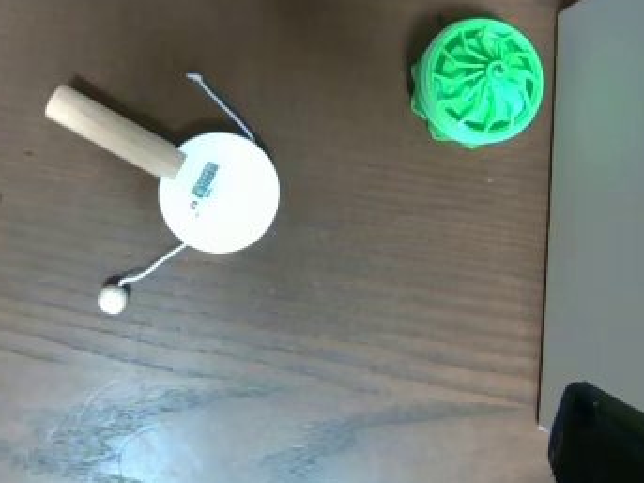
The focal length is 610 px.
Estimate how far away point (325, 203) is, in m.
0.266
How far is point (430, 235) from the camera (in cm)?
26.8
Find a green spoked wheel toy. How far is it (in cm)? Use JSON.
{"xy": [479, 70], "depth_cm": 24.5}
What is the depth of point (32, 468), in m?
0.254
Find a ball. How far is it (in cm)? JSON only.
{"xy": [111, 296], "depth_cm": 25.3}
